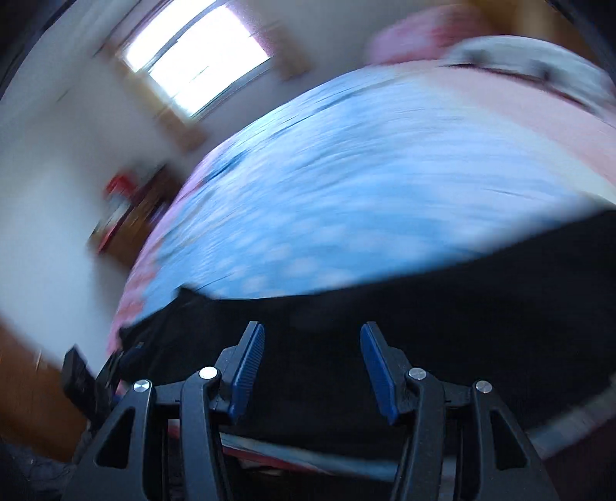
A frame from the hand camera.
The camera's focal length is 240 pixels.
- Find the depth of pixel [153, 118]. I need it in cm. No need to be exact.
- 163 cm
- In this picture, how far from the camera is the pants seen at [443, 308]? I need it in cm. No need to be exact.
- 17 cm
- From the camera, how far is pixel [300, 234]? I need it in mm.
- 340 mm
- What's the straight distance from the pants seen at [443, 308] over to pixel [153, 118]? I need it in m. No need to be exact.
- 2.68 m
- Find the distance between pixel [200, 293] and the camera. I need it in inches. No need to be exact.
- 16 in
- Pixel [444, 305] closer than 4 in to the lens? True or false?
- false
